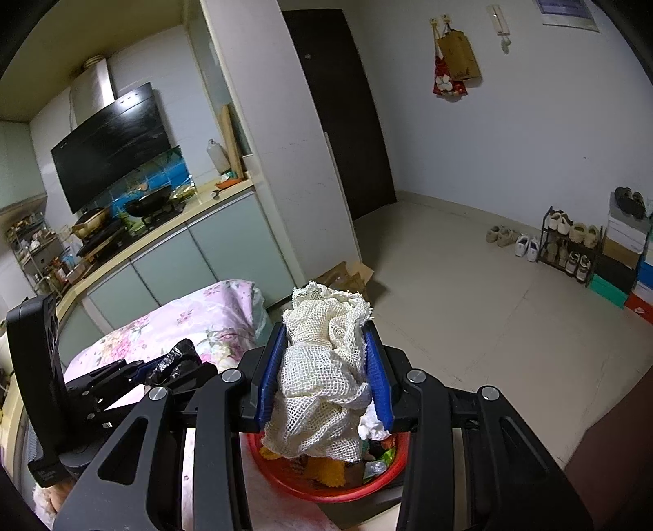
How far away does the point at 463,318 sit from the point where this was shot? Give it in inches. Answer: I'd estimate 41.4 inches.
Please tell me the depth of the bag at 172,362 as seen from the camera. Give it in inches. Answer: Estimated at 6.5 inches.
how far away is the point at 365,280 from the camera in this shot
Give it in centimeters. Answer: 118.4 centimeters or so.
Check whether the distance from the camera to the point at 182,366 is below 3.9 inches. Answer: no
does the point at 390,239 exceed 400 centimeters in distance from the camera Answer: no
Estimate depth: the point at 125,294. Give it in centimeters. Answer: Close to 101.4 centimeters.
